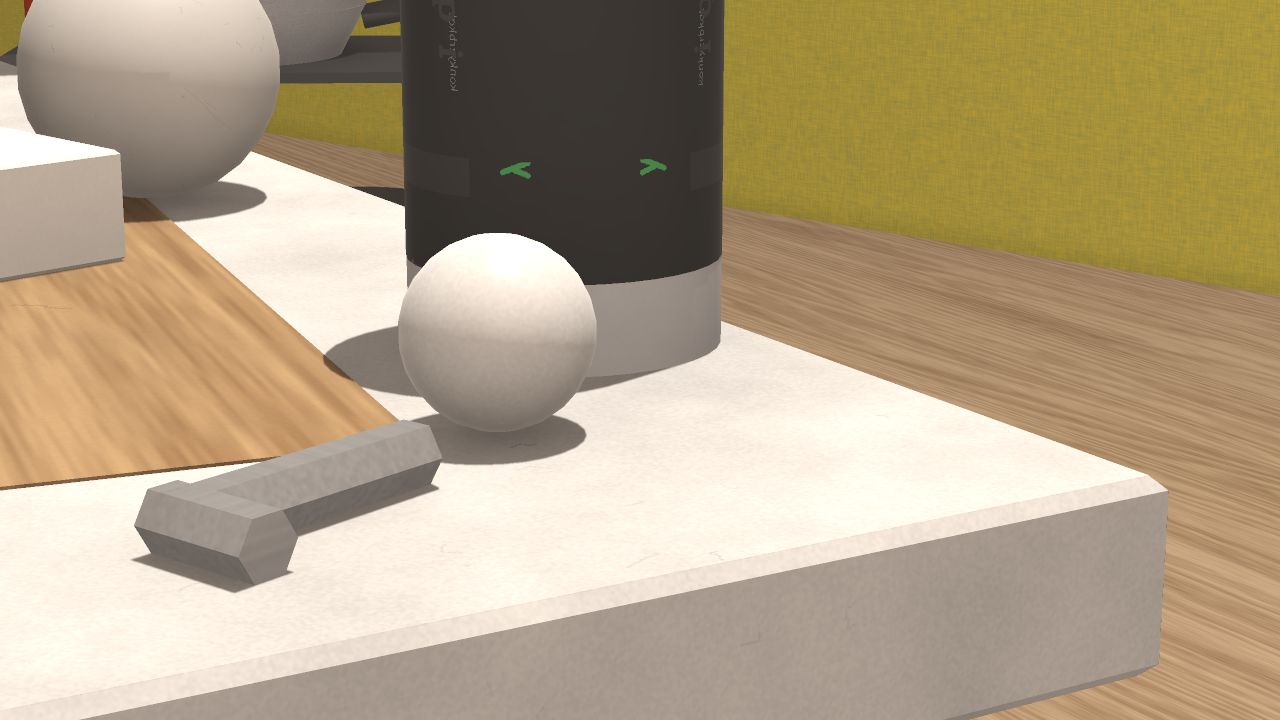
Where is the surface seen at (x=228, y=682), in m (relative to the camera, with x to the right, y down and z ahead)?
(-0.045, 0.035, 0.259)

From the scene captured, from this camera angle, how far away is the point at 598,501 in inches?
12.45

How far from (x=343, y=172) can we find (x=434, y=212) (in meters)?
4.18

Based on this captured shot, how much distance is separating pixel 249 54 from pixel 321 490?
0.22 metres

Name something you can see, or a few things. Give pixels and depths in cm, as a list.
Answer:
- ball [497,332]: 33.1 cm

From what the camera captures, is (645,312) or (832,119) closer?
(645,312)

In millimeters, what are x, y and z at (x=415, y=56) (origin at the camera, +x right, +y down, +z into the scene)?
(-36, -48, 379)

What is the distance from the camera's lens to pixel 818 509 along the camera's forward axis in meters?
0.31

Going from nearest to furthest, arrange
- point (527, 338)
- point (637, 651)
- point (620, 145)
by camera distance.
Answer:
point (637, 651)
point (527, 338)
point (620, 145)

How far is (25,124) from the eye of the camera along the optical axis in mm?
636

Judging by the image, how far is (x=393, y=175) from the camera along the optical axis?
4.48 meters

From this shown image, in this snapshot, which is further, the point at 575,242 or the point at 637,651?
the point at 575,242

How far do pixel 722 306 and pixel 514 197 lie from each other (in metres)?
3.06

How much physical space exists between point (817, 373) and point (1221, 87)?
10.653 feet

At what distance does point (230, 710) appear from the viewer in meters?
0.26

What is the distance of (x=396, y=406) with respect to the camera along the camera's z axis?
362mm

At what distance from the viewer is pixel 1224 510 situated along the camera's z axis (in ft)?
8.21

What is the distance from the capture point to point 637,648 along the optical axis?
286mm
